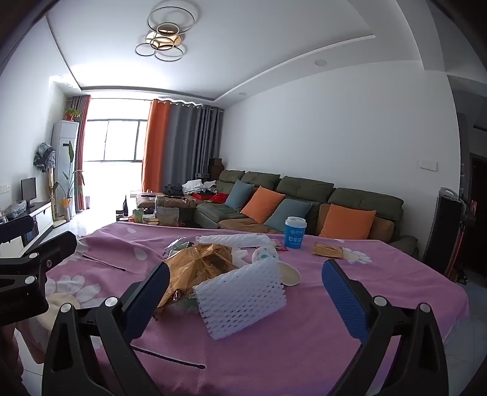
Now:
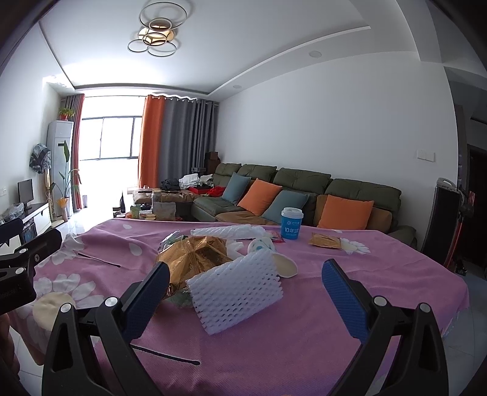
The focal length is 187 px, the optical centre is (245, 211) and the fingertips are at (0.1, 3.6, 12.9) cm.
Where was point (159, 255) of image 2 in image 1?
[166, 261]
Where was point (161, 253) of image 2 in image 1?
[168, 259]
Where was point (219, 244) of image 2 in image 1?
[225, 251]
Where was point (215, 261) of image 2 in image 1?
[221, 269]
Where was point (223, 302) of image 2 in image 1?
[229, 309]
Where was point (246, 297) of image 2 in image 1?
[251, 304]
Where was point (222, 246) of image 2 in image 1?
[228, 254]
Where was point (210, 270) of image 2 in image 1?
[217, 277]
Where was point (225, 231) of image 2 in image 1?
[232, 239]
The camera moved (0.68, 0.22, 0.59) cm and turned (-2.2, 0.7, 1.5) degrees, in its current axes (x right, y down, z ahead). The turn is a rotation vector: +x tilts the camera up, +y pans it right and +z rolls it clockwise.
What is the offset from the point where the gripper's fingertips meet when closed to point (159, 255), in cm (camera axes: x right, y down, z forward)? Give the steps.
In image 1: (166, 261)
Lens distortion: small
Corrected for the turn = (166, 261) rotated by (2.2, -0.7, -1.5) degrees = (165, 256)
Disparity in x = 165 - 159 = 6 px, too small to triangulate
Depth ≈ 22.9 cm
Right of the camera ≈ -11.6 cm
Down from the camera ≈ 5.9 cm
Offset = (right, down, depth) - fingertips = (-11.6, 5.9, 22.9) - (0.1, 3.6, 12.9) = (-11.7, 2.3, 10.0) cm
If I closed now, would that point be between the fingertips? no
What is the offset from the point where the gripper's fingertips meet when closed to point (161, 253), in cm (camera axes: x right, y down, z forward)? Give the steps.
In image 1: (168, 259)
Lens distortion: small
Corrected for the turn = (168, 259) rotated by (2.2, -0.7, -1.5) degrees = (167, 254)
Disparity in x = 167 - 161 = 6 px, too small to triangulate
Depth ≈ 22.8 cm
Right of the camera ≈ -11.2 cm
Down from the camera ≈ 5.6 cm
Offset = (right, down, depth) - fingertips = (-11.2, 5.6, 22.8) - (0.1, 3.6, 12.9) = (-11.3, 2.0, 9.9) cm
If I closed now, would that point be between the fingertips? no
